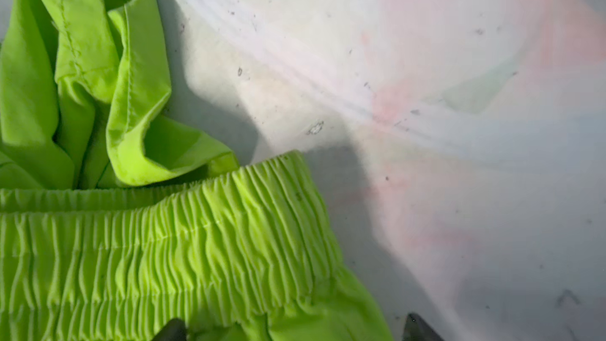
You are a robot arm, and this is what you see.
Q1. To withdraw sideways from the lime-green shorts seen at (72, 270), should the gripper move to the left or to the right?
[A] left
[B] right
A1. B

Q2. For avoiding the green cloth seen at (27, 120), which lateral direction is correct for the gripper?
[A] right
[B] left
A2. A

Q3. Up or down in the image: which way must the lime-green shorts seen at (72, 270) move to reach the green cloth seen at (27, 120)?
[A] down
[B] up
A3. B

